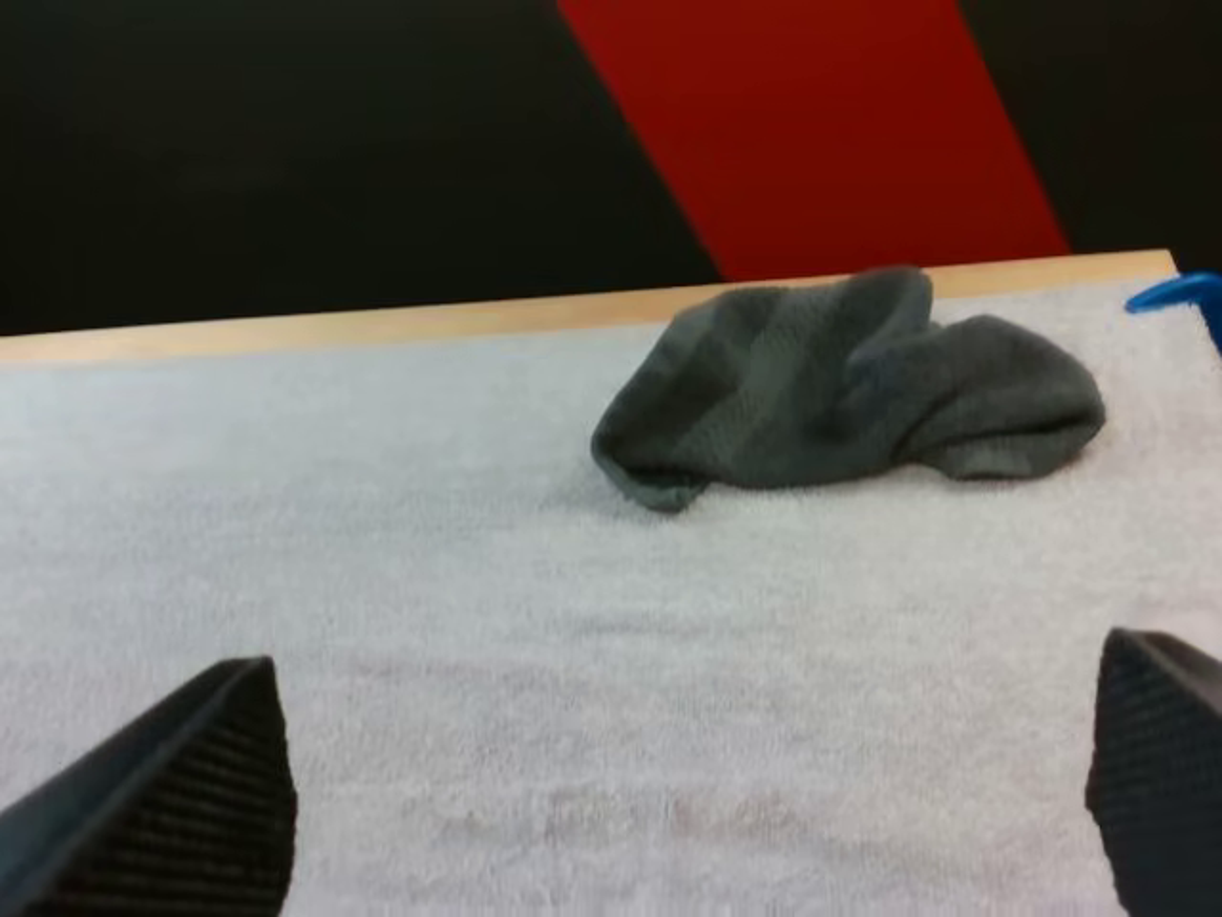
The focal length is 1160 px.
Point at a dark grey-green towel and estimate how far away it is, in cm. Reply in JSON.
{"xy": [770, 386], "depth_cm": 59.3}
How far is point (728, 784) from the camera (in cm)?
44.3
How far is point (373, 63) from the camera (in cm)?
90.8
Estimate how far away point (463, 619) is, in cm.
54.5
